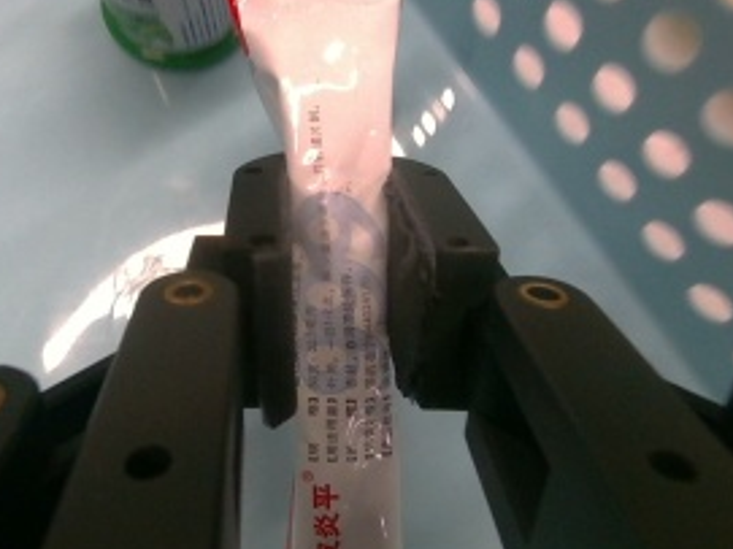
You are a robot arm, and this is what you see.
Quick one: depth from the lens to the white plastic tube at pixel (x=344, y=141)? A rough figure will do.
4 in
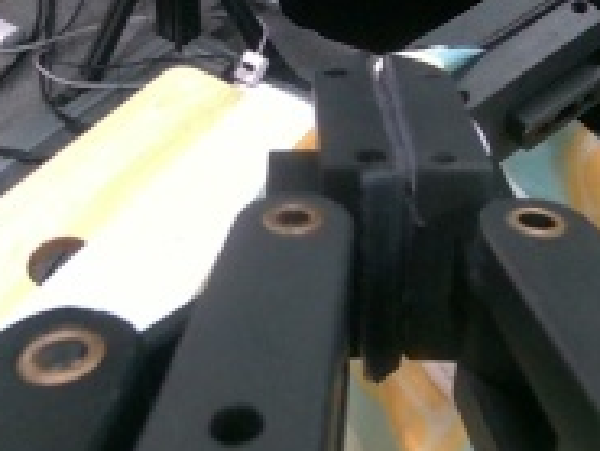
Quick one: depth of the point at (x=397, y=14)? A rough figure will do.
61 in
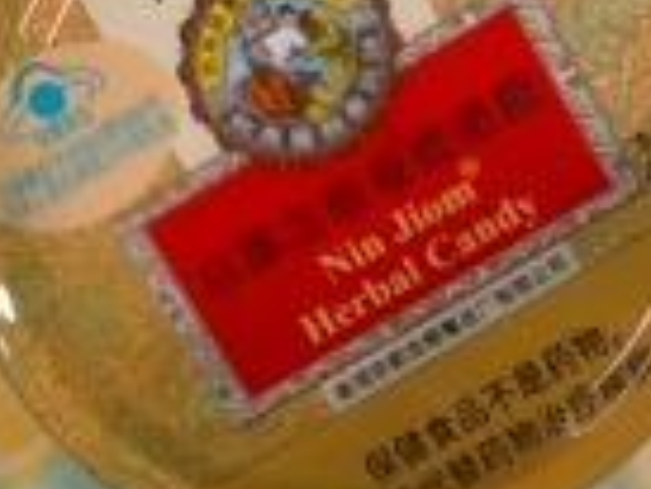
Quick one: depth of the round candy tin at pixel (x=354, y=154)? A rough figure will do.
3 in
